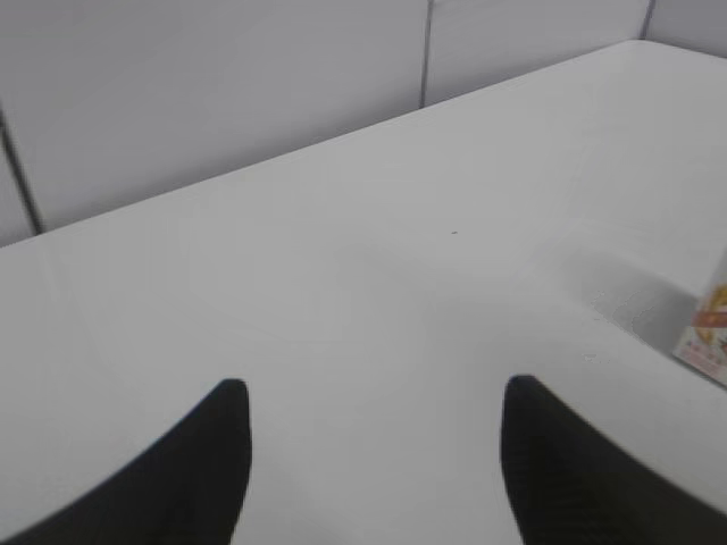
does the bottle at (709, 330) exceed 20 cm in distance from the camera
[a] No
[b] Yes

b

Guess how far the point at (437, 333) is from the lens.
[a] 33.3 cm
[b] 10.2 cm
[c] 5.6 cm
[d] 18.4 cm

a

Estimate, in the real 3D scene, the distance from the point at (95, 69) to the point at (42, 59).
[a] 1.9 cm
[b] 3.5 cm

b

